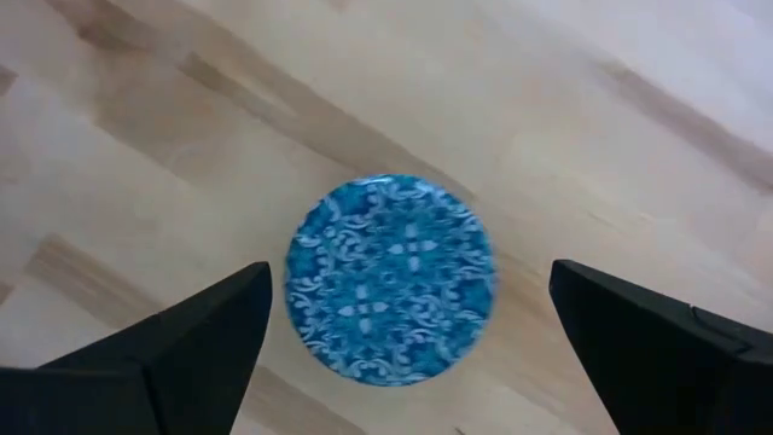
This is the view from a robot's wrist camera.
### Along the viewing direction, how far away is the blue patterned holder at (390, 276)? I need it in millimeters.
The estimated depth of the blue patterned holder at (390, 276) from the camera is 114 mm.

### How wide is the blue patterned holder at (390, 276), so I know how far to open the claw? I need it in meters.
A gripper closing on the blue patterned holder at (390, 276) needs an opening of about 0.061 m.

